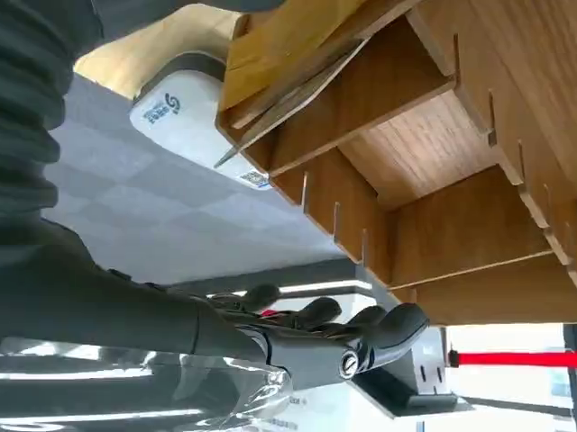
the depth at the spot at [281, 33] in cm? Number only.
Answer: 15.4
I need to know which is nearer the camera, the spot at [478, 103] or the spot at [280, 137].
Answer: spot at [478, 103]
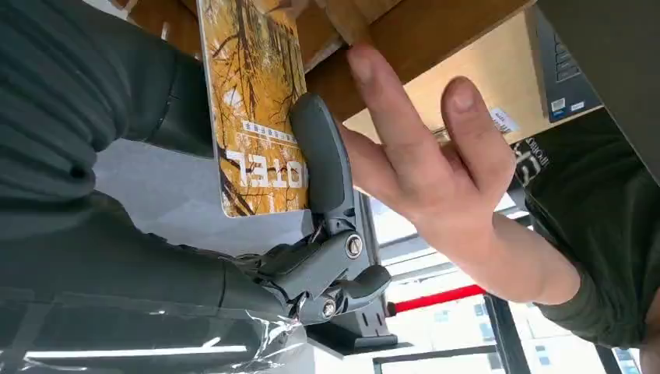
the depth at the spot at [556, 138] in cm? Number only.
Answer: 69.2
I need to know which is nearer the camera, the spot at [524, 146] or the spot at [314, 336].
Answer: spot at [524, 146]
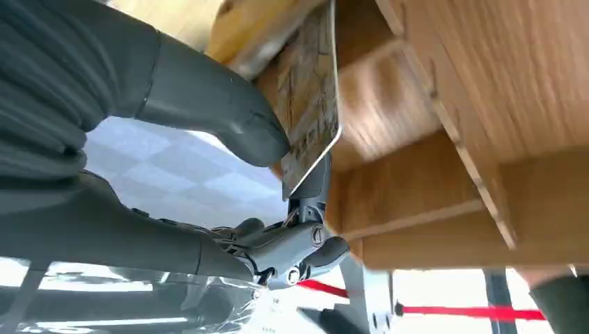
the depth at the spot at [420, 225] in cm? Number only.
Answer: 20.5
I need to know which is nearer the camera, the spot at [399, 20] or the spot at [390, 277].
Answer: spot at [399, 20]
